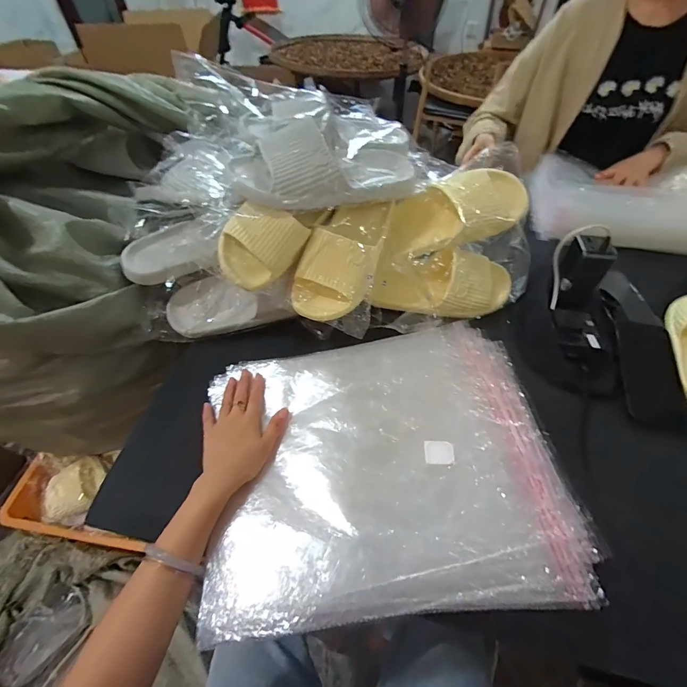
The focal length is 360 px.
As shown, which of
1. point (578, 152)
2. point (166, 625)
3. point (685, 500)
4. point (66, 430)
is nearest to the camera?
point (166, 625)

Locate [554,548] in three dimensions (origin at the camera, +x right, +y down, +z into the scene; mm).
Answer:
(216, 210, 367)

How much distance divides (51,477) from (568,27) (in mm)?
1638

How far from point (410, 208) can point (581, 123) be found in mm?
775

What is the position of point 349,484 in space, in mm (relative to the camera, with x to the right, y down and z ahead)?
(7, 165, 417)

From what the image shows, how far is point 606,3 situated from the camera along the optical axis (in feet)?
2.766

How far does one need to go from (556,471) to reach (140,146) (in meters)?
1.040

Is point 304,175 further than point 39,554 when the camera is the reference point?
No

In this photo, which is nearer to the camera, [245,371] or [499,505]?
[499,505]

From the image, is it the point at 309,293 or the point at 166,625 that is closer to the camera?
the point at 166,625

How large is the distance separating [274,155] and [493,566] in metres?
0.541

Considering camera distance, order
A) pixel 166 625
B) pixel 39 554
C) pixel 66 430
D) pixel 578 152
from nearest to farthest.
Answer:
pixel 166 625
pixel 66 430
pixel 39 554
pixel 578 152

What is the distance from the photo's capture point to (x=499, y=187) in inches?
22.04

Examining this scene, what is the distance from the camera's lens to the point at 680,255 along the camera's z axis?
0.689m

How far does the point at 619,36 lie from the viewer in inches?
33.39

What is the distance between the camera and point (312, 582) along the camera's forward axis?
0.355 m

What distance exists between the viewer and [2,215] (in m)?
0.659

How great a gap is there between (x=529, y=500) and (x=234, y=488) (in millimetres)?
332

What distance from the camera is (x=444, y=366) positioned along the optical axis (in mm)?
505

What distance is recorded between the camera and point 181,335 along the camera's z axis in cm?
57.7

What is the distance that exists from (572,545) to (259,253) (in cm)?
50.8

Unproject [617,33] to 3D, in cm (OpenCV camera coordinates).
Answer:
(64.8, -73.5, 84.8)

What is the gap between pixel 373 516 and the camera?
390 millimetres
